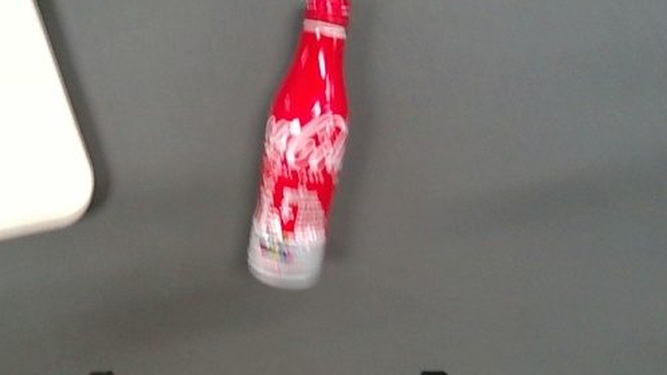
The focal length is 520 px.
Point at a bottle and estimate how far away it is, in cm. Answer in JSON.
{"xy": [308, 121], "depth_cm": 31.9}
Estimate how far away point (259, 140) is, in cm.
36.3
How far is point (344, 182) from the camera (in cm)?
37.2
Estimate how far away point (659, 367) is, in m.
0.41
